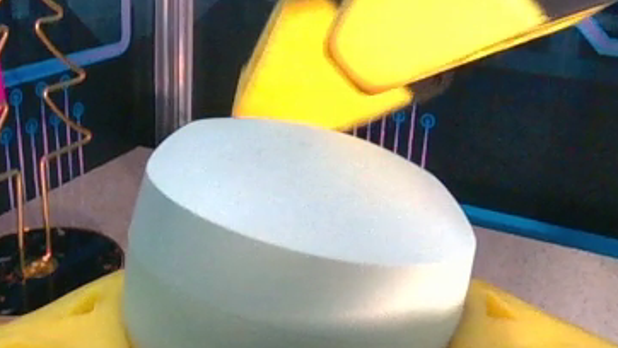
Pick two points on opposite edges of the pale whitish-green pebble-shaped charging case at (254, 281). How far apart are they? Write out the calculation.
Actual size ≈ 3.6 cm
Opposite edges: (127, 250), (455, 332)
Size in the image = √((455 - 127)² + (332 - 250)²) = 338 px
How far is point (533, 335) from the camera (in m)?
0.070
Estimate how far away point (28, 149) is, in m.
0.750
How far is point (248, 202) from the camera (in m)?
0.070
